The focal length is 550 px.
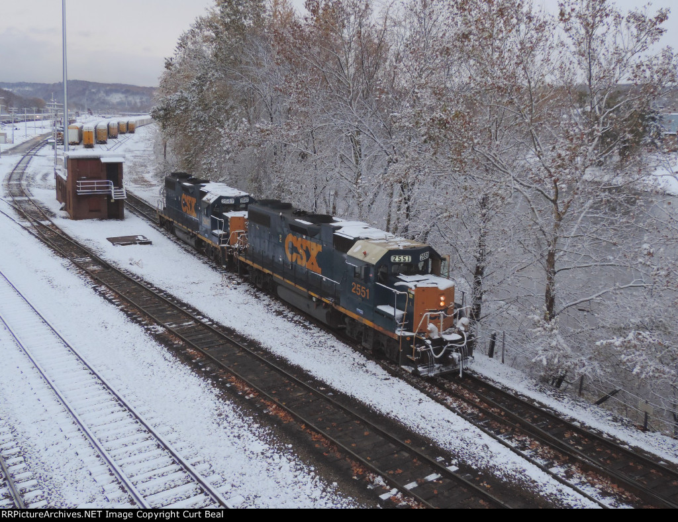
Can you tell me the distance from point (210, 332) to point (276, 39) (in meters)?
15.4

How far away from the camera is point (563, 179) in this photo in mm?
13906

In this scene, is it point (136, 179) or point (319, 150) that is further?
point (136, 179)

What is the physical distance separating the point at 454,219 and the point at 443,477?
9982mm

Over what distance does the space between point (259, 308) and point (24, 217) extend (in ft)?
73.6

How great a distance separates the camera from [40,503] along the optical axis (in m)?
9.61

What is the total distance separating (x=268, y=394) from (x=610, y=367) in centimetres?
1034

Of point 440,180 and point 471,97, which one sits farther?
point 440,180

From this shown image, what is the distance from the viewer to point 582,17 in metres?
13.8

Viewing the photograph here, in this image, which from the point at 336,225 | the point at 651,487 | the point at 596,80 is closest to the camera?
the point at 651,487

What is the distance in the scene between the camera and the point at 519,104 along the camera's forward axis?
50.1 feet

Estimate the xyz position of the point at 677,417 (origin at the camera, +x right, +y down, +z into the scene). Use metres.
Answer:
(8.65, 3.99, 14.16)

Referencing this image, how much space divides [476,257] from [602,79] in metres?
6.46

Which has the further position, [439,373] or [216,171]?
[216,171]

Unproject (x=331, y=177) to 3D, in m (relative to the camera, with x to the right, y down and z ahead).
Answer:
(-0.37, -4.05, 26.77)

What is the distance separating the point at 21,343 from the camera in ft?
53.8

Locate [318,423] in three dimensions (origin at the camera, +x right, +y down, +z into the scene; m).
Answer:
(-0.48, 3.72, 12.66)

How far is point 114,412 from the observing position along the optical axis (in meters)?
12.8

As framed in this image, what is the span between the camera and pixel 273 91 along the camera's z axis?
31.0m

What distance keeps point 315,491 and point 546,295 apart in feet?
29.3

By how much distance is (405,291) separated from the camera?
15070 mm

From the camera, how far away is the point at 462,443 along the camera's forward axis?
12.0 m

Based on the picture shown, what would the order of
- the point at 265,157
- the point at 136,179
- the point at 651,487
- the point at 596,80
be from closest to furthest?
the point at 651,487 < the point at 596,80 < the point at 265,157 < the point at 136,179
